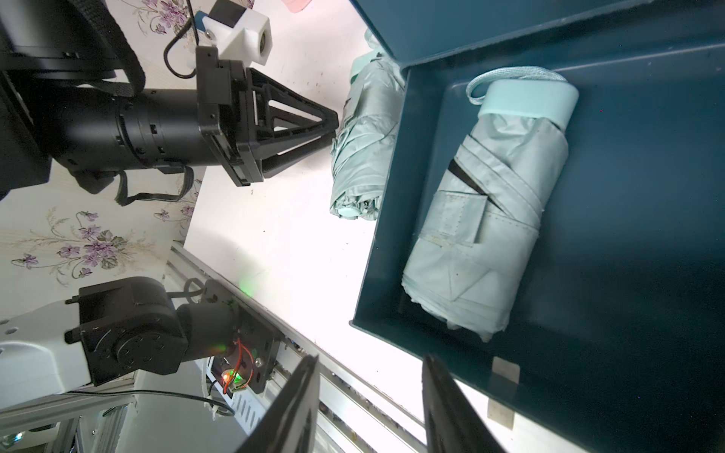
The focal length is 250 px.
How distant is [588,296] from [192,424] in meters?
0.49

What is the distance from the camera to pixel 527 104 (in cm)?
15.9

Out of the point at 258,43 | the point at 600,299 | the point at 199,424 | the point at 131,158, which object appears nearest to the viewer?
the point at 600,299

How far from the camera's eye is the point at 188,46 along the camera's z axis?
510 mm

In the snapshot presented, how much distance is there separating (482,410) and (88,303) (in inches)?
13.29

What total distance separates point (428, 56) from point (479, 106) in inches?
2.83

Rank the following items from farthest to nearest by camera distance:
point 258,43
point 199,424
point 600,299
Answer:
point 199,424
point 258,43
point 600,299

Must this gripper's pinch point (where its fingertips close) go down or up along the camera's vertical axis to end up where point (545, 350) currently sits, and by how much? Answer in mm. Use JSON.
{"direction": "down", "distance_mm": 22}

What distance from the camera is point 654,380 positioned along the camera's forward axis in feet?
0.42

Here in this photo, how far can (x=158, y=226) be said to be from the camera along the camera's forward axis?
521 mm

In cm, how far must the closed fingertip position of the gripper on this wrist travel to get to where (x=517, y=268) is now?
11.0

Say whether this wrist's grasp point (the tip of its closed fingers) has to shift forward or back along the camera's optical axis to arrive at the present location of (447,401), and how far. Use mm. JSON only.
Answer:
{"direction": "back", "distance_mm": 24}

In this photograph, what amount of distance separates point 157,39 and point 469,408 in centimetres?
69.1

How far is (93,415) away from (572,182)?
1045mm

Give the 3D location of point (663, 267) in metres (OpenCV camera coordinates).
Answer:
(0.157, 0.021, 0.133)

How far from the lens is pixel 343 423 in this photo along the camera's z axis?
234 mm

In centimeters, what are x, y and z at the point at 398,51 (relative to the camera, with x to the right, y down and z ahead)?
(2.1, -10.0, 15.8)

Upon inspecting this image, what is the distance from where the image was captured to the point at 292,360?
0.28 meters

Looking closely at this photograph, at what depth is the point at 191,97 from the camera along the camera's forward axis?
0.614 ft

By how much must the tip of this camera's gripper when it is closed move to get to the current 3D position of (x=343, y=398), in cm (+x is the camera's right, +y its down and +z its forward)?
(-2.0, 9.9, 14.0)

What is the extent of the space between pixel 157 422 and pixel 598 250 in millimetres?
642

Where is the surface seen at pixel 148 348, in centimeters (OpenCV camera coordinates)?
(-20.5, 10.9, 24.0)

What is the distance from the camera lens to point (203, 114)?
0.17m

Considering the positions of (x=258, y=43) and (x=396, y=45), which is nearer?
(x=396, y=45)

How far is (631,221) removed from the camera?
143 mm

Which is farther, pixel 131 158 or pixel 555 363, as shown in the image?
pixel 131 158
